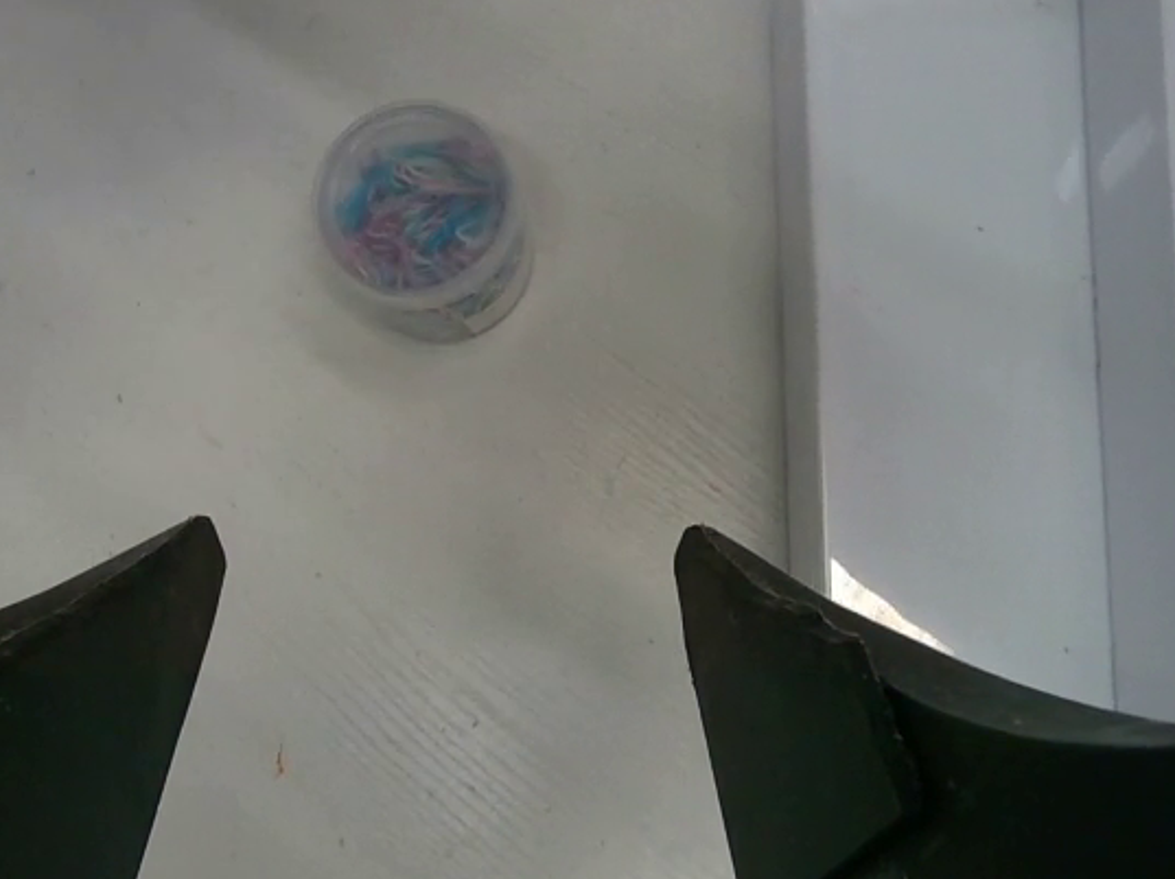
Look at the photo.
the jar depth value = 25.1 cm
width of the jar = 5.6 cm
